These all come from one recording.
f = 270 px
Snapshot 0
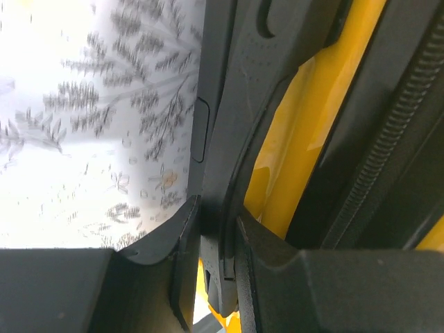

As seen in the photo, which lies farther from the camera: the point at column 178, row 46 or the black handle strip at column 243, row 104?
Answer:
the point at column 178, row 46
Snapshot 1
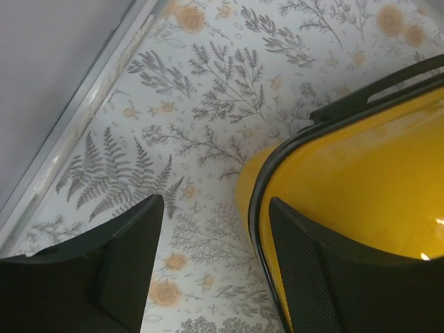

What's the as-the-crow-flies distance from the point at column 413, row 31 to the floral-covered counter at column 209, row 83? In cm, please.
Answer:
27.8 cm
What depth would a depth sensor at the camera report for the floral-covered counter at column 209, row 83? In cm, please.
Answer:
30.3 cm
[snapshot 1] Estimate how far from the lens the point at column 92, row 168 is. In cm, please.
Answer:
28.8 cm
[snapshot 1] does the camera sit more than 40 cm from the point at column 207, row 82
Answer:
nope
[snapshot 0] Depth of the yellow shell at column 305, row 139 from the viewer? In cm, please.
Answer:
11.4 cm
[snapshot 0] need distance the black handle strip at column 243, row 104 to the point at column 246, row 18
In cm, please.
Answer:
2.9 cm
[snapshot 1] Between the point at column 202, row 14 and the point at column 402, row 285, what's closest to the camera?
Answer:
the point at column 402, row 285
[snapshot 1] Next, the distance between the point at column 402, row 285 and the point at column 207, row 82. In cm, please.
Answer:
28.5 cm
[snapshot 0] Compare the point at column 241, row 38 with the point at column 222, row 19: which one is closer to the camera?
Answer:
the point at column 241, row 38
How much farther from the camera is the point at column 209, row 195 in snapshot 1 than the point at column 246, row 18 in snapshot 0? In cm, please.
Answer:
21.7 cm
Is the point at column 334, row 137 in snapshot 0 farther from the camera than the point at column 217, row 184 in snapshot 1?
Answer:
nope
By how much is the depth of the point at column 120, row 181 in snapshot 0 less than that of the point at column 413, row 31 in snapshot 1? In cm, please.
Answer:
16.6 cm
